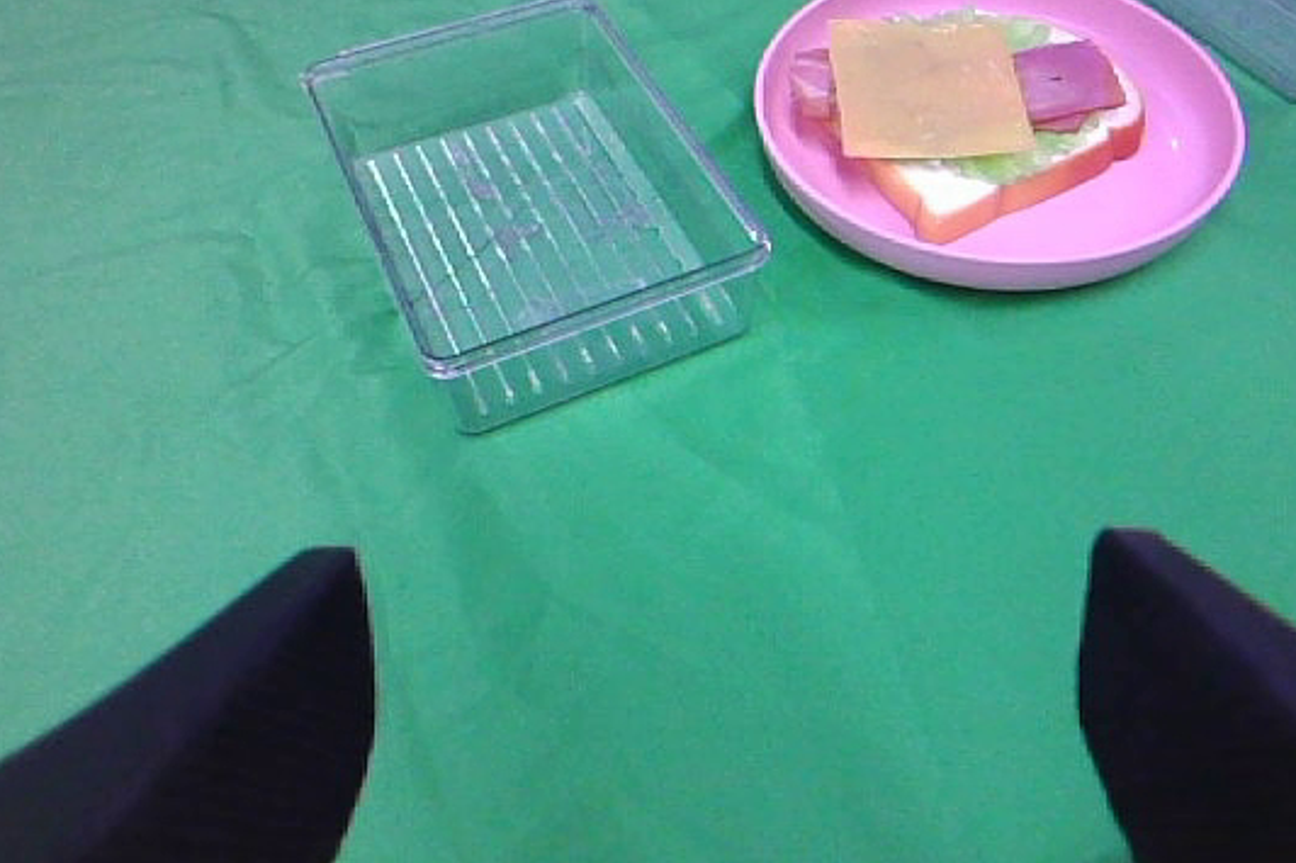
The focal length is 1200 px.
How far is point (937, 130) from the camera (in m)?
0.514
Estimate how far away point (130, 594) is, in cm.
40.2
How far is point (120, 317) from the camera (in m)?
0.486
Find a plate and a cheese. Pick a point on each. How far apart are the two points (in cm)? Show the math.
Plate: pixel (1105, 227), depth ≈ 51.1 cm
Cheese: pixel (927, 91), depth ≈ 52.7 cm
Offset across the image ≈ 9.5 cm
Depth offset = 52.7 - 51.1 = 1.6 cm
Straight-line distance = √(offset across the image² + depth offset²) = √(9.5² + 1.6²) = 9.6 cm
